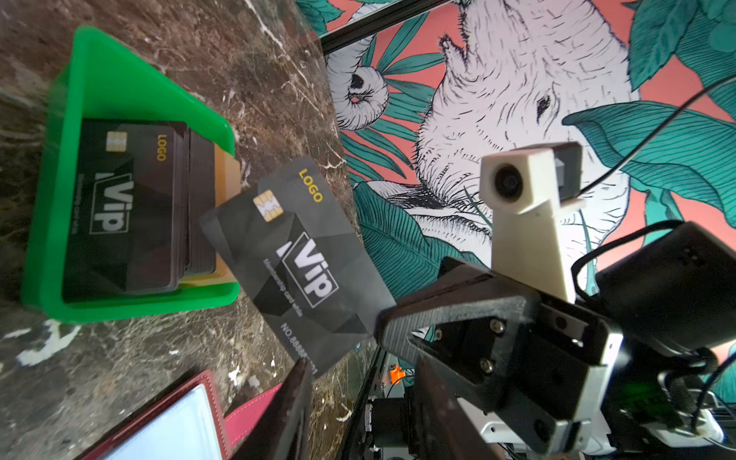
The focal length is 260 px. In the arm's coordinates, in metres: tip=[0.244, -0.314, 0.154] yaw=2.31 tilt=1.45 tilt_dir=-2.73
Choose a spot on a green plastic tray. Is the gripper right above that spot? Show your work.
Green plastic tray: pixel (59, 159)
Spot straight below the gripper: (92, 403)
Error right in the image: about -0.083 m
Error up in the image: about 0.062 m
Image right, in the arm's axes = (cos(yaw), sin(yaw)) = (cos(2.31), sin(2.31)) = (-0.674, 0.739)
Image up, in the arm's axes = (-sin(yaw), cos(yaw)) = (-0.739, -0.674)
Move = error right * image right + error up * image up = -0.083 * (-0.674, 0.739) + 0.062 * (-0.739, -0.674) = (0.010, -0.103) m
Goal = tip + move = (0.244, -0.314) + (0.010, -0.103) = (0.254, -0.417) m
Distance to move = sqrt(0.010^2 + (-0.103)^2) = 0.103 m
Lined up (within 0.02 m)? 0.103 >= 0.02, so no
